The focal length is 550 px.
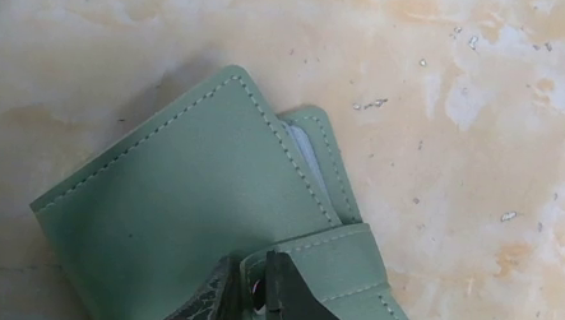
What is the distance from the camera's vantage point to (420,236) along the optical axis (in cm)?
17.8

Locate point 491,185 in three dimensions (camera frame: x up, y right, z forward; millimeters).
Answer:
(-9, 69, 184)

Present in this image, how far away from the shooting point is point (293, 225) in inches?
6.03

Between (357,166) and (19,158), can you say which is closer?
(19,158)

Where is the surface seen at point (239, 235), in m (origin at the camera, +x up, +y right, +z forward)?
(-0.021, -0.012, 0.150)

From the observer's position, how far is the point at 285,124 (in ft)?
0.510

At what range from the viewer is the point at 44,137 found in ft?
0.485

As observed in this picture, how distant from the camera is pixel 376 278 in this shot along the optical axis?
0.158 metres

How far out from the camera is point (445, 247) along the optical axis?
0.181 metres

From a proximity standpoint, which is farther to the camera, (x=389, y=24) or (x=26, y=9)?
(x=389, y=24)

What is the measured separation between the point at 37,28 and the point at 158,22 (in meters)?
0.032

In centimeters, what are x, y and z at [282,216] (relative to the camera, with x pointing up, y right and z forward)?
(-1.6, 0.0, 15.2)

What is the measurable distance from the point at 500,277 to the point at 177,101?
0.402 feet

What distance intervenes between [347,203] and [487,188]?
5.3cm

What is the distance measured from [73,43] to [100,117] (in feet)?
0.069

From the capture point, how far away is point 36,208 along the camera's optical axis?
0.139 m

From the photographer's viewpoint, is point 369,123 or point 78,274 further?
point 369,123

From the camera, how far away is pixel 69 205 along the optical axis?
0.138m

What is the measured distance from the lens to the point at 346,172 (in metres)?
0.165

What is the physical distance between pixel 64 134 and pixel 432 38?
114 mm
